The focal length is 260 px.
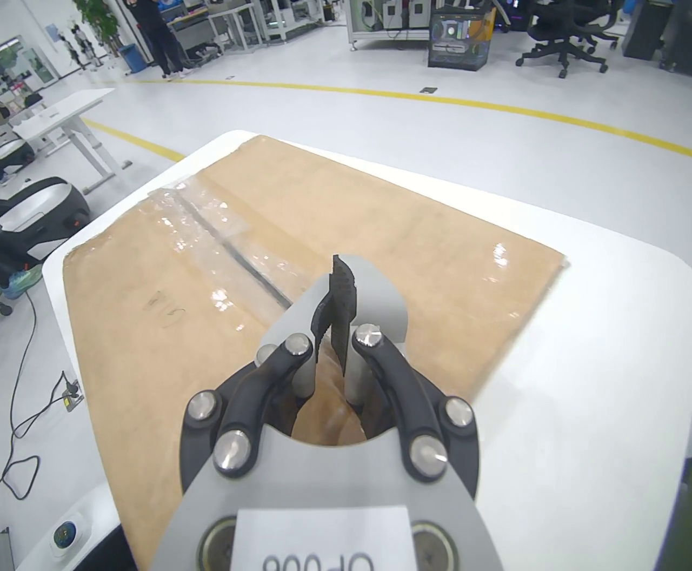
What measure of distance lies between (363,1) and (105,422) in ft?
13.232

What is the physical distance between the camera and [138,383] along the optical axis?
0.144 metres

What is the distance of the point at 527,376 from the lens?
243 mm

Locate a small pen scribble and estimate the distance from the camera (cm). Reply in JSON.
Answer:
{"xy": [162, 308], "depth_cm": 17.1}

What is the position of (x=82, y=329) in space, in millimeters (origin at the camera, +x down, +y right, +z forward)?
(33, -173, 175)

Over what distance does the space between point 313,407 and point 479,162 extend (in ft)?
5.516

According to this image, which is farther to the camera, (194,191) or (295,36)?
(295,36)

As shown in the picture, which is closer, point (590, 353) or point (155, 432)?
point (155, 432)

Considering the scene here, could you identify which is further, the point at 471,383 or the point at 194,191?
the point at 194,191

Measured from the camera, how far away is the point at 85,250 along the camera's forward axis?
0.227 m

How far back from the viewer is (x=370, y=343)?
7.7 cm

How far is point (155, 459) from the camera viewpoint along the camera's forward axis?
120 mm

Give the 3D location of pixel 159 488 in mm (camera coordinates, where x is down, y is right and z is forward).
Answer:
(94, -78, 112)

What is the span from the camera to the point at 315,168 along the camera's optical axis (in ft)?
0.765

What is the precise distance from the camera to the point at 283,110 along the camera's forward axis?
225.6cm

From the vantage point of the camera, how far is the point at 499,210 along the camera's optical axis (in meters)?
0.366

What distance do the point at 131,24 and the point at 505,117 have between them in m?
6.369

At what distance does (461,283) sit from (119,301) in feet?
0.744
